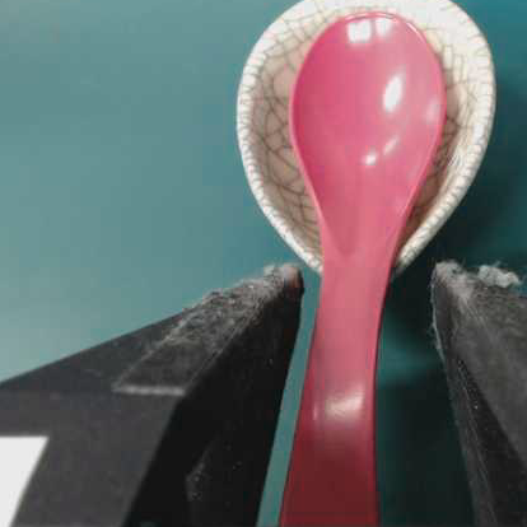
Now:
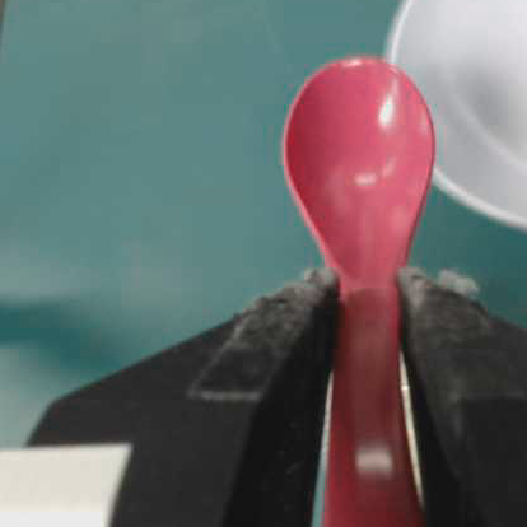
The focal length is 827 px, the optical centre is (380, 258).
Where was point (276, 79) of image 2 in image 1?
out of view
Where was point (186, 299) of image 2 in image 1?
[78, 9]
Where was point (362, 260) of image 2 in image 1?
moved
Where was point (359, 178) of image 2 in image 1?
moved
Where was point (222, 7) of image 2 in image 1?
out of view
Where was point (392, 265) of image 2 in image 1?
moved
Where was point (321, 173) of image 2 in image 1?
moved
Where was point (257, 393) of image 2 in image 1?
on the gripper
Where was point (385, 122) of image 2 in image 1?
moved
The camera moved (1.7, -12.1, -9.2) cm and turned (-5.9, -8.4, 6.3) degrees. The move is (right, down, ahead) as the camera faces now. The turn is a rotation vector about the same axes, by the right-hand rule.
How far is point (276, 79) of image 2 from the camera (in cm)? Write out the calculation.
Same point in image 1: out of view, so can't triangulate
Estimated depth: about 41.6 cm
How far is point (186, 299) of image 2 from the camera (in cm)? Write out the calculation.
Same point in image 1: (78, 9)
Lens distortion: small
Without the rotation = (78, 9) rotated by (5.9, 8.4, -6.3) degrees = (172, -45)
Shift in y = -45 - 299 = -344 px
Pixels from centre = -45 - 258 = -303 px
Depth = (focal length * move down - pixels from centre * move ahead) / shift = (827 * (-12.1) - (-303) * (-9.2)) / (-344) = (-10006.7 - 2787.6) / (-344) = -12794.3 / (-344) = 37.2 cm
